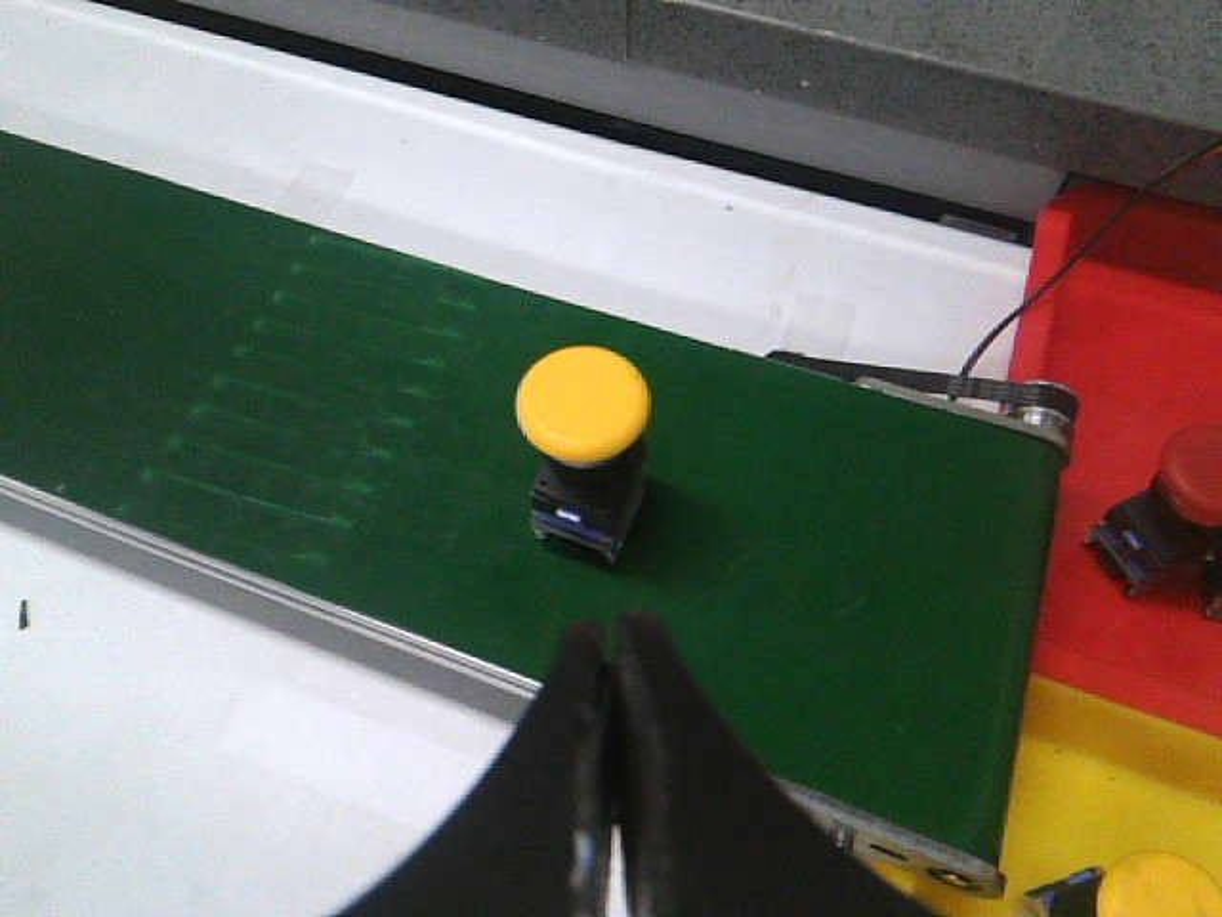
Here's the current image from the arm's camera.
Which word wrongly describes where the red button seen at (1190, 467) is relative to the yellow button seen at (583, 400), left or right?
left
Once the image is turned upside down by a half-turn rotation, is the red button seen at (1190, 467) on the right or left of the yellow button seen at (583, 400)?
left
